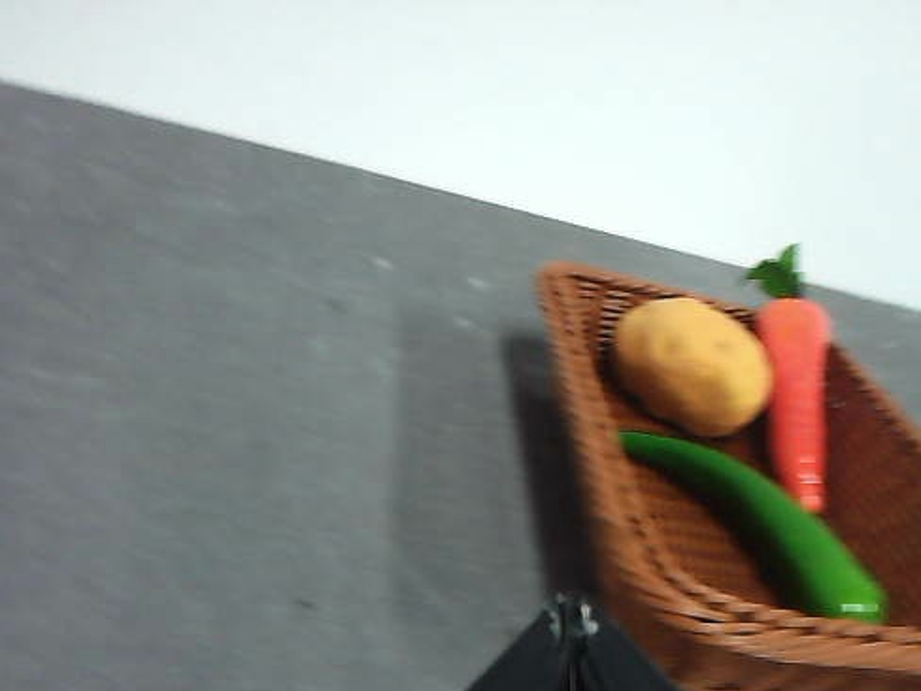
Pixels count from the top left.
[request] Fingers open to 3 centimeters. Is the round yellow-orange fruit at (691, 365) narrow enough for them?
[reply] no
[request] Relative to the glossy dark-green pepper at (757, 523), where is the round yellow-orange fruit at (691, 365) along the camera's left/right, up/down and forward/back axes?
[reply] left 2.0 centimeters, up 7.5 centimeters, forward 6.3 centimeters
